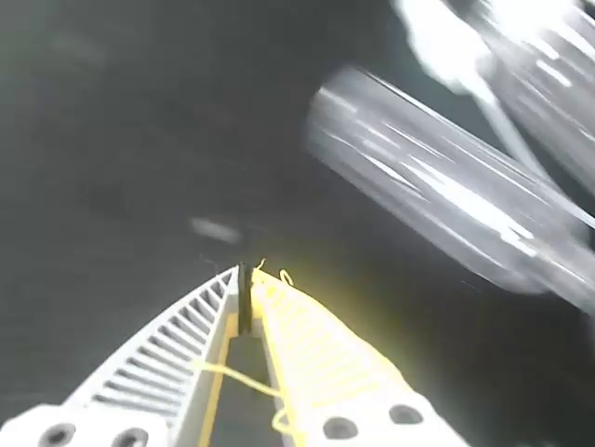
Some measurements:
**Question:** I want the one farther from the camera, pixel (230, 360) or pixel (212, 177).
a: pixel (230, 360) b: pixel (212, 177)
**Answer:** b: pixel (212, 177)

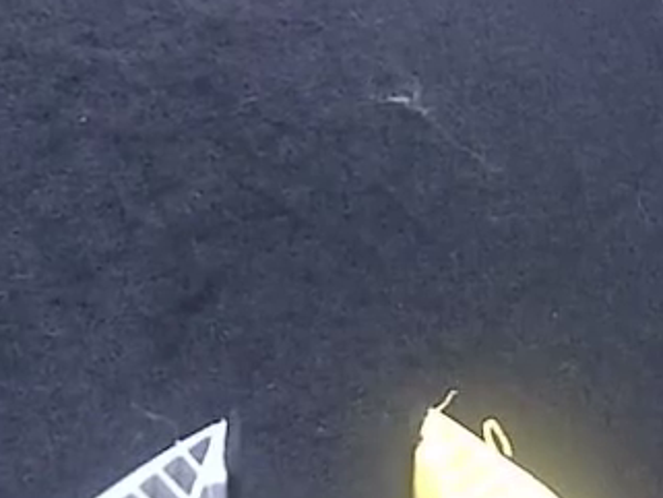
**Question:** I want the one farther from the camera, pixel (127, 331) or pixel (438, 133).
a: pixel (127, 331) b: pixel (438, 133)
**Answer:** b: pixel (438, 133)

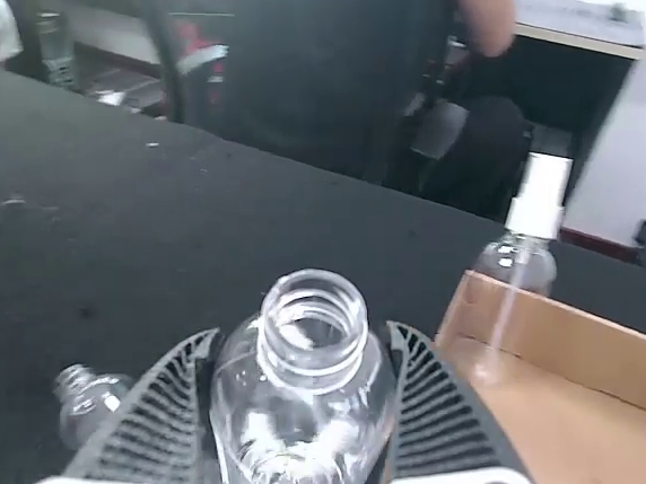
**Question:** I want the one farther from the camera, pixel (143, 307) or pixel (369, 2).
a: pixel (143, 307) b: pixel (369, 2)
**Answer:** b: pixel (369, 2)

